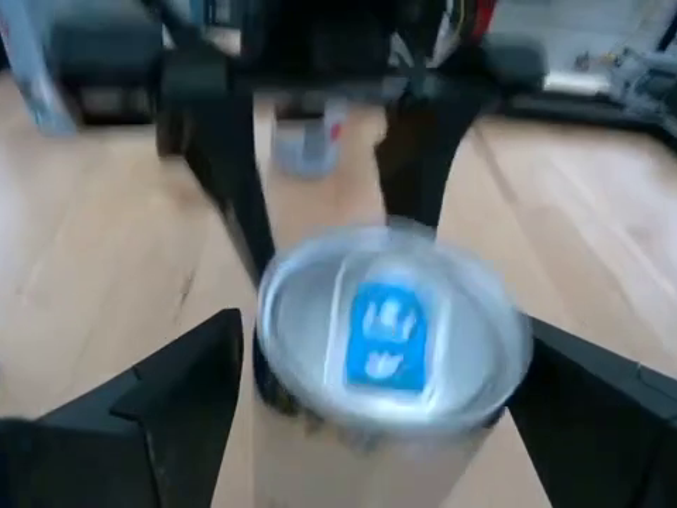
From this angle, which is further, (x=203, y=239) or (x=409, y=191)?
(x=203, y=239)

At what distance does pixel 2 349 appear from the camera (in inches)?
8.57

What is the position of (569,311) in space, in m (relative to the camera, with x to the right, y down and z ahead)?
(0.148, 0.037, 0.299)

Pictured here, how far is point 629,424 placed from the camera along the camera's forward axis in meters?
0.066

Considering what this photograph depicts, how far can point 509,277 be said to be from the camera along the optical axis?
1.038 feet

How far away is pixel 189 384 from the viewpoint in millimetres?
71

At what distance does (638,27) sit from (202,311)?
5.509 meters

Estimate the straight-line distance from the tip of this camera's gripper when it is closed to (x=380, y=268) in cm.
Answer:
2.3

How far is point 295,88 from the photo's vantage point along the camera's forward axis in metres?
0.162

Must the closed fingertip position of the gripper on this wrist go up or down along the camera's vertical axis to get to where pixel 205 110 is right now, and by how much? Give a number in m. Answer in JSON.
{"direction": "up", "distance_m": 0.062}

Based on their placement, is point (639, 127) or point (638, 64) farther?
point (638, 64)

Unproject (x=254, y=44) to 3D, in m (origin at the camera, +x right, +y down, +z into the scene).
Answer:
(-0.030, -0.074, 0.160)

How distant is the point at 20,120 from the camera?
382 millimetres

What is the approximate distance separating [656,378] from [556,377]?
15 mm

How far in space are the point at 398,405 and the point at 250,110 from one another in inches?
4.15

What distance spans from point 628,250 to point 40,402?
0.400m

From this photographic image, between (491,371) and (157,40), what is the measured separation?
0.127m

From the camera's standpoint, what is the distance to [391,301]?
0.087 metres

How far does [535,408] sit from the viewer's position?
0.089 m

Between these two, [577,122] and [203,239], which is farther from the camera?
[577,122]

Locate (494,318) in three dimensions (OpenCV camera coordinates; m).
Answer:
(0.030, 0.012, 0.090)

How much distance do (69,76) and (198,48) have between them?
0.125 feet

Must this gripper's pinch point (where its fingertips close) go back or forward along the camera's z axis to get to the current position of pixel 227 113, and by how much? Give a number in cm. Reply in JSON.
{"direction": "forward", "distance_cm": 3.2}

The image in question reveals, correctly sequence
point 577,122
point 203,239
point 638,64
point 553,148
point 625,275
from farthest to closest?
point 638,64
point 577,122
point 553,148
point 625,275
point 203,239

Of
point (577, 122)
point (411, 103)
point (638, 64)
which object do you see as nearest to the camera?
point (411, 103)

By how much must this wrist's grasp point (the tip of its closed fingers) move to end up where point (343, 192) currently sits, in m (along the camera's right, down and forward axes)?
(-0.003, -0.067, 0.257)

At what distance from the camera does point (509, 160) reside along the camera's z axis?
45.2cm
